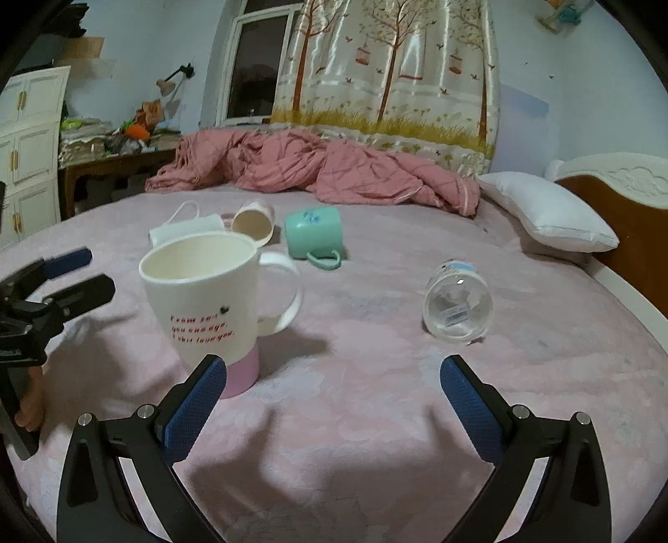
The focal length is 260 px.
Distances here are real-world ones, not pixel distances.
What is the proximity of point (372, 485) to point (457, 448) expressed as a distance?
6.7cm

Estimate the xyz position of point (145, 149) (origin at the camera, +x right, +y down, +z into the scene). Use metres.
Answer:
(-1.245, -0.874, 1.181)

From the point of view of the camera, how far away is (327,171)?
103.0 cm

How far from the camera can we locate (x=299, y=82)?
1.095 m

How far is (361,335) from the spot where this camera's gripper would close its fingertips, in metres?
0.138

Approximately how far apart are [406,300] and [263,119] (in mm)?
1550

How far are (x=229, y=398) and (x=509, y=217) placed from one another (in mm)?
1043

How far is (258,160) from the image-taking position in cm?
104.4

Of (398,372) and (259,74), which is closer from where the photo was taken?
(398,372)

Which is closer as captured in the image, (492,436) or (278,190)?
(492,436)

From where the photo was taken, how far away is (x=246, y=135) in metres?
1.075

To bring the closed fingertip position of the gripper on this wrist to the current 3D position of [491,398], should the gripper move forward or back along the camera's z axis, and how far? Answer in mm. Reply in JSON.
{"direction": "back", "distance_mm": 59}

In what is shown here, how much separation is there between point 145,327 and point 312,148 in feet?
3.766

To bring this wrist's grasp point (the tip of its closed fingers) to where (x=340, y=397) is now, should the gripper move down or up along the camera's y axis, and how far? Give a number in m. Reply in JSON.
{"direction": "down", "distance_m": 0.052}

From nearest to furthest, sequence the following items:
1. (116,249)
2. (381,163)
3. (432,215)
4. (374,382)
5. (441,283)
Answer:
(374,382) → (441,283) → (116,249) → (432,215) → (381,163)

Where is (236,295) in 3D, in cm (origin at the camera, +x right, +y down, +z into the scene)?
(-5.5, 0.8, 13.6)

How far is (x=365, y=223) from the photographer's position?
687mm

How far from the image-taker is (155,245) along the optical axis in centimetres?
27.6

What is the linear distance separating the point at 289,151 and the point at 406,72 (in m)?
0.749

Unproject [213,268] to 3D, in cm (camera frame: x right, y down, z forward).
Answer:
(-9.1, -1.0, 18.0)

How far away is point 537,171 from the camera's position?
3.296 ft

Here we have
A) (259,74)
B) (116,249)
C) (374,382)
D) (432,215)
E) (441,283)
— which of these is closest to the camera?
(374,382)

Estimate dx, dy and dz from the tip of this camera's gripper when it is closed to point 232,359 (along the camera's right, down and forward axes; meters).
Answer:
(-0.068, 0.015, 0.025)

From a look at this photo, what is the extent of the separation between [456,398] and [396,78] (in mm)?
1443

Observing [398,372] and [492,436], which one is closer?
[492,436]

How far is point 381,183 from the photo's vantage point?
100.1 centimetres

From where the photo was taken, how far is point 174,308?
0.395 ft
